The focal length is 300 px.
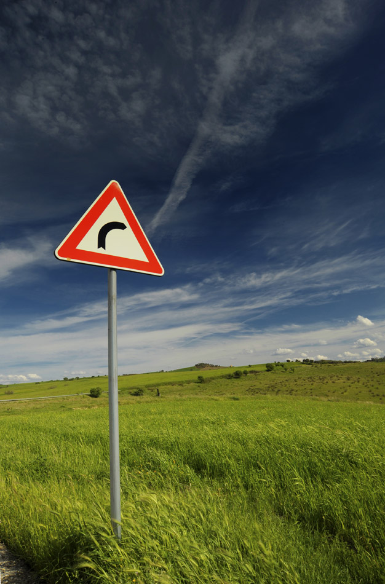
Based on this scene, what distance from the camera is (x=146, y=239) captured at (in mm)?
3344

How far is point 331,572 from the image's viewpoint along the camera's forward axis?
255cm

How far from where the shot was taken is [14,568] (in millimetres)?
3234

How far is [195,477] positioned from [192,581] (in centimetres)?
340

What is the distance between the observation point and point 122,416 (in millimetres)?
18891

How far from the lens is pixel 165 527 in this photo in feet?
9.32

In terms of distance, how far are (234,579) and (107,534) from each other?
1.25m

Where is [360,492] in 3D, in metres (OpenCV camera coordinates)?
(2.29, 2.73, 4.06)

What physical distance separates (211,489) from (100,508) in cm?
198

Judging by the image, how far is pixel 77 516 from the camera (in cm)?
332

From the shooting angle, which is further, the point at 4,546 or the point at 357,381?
the point at 357,381

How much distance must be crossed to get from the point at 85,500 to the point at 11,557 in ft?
3.28

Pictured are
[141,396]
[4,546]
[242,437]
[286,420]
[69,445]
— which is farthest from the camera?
[141,396]

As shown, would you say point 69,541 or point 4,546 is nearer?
point 69,541

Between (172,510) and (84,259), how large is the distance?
291cm

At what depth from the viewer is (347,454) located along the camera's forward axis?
551 cm

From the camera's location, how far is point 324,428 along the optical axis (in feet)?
25.3

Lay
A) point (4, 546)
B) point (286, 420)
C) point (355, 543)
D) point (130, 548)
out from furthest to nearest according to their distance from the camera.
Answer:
1. point (286, 420)
2. point (4, 546)
3. point (355, 543)
4. point (130, 548)

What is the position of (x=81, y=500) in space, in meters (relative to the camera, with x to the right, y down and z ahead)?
(-1.57, 2.94, 4.21)

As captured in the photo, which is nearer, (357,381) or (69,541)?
(69,541)

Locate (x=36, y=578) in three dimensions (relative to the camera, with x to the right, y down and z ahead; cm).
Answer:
(-159, 292, 304)

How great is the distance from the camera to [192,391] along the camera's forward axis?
62.1 m

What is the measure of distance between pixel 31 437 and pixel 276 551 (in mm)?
10964
